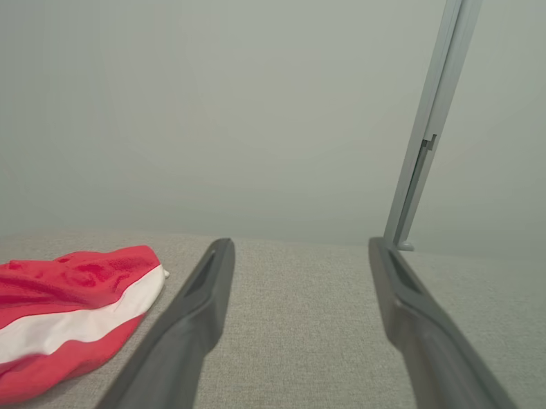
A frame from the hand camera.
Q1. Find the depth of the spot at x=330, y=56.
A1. 64.5cm

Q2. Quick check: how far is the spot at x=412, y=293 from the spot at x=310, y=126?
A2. 64.6cm

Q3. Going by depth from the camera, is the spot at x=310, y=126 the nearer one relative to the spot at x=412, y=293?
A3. No

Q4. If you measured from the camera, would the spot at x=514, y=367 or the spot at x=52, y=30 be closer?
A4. The spot at x=514, y=367

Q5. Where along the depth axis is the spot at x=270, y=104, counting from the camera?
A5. 68.0cm

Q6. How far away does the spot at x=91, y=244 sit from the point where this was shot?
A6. 42.8cm

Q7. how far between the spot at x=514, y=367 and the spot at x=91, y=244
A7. 46.0cm

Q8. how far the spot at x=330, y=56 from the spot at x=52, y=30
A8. 49.3cm

